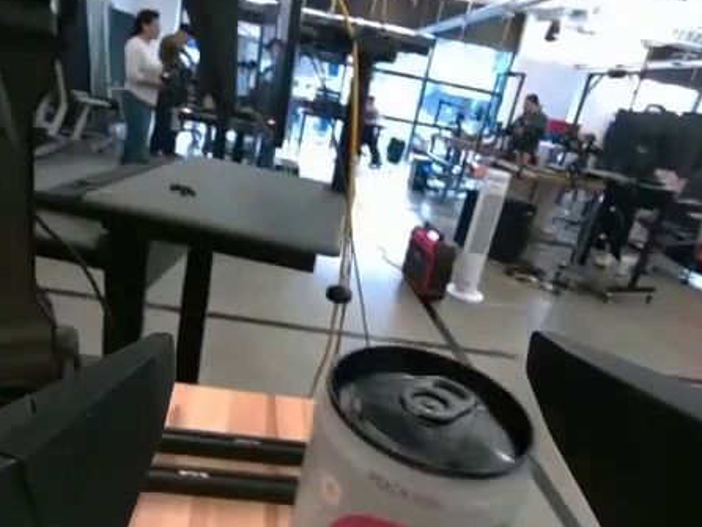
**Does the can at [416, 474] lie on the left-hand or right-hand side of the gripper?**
Right.

